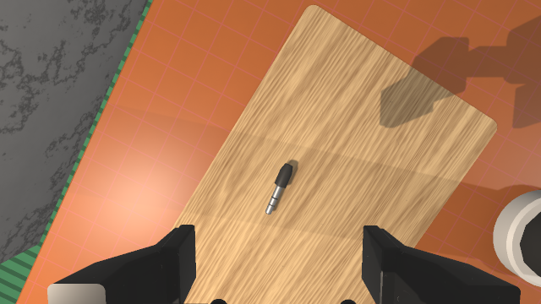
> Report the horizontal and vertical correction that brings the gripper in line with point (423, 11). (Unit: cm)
right by 13.5 centimeters, up by 15.7 centimeters
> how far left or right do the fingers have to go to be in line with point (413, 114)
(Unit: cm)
right by 13.0 centimeters
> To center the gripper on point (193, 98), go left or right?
left
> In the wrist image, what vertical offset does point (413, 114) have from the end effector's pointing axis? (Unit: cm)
up by 6.3 centimeters
